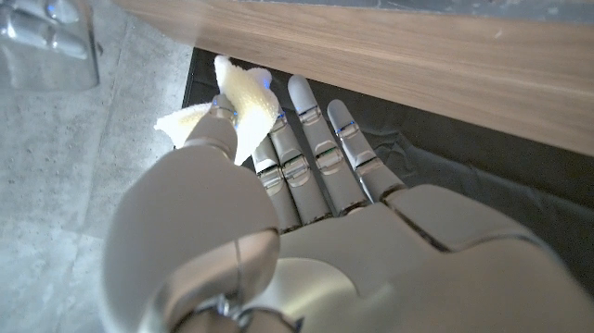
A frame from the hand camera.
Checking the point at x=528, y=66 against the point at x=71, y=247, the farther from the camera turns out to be the point at x=71, y=247.
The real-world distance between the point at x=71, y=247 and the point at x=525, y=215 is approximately 49.0 inches.
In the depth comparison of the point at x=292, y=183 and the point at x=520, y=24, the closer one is the point at x=292, y=183.
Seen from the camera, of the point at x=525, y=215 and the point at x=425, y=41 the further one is the point at x=525, y=215.
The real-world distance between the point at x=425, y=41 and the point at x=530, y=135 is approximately 10.2 inches.
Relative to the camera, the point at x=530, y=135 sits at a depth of 12.5 inches.
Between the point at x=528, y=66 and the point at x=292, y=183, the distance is 9.9 inches.
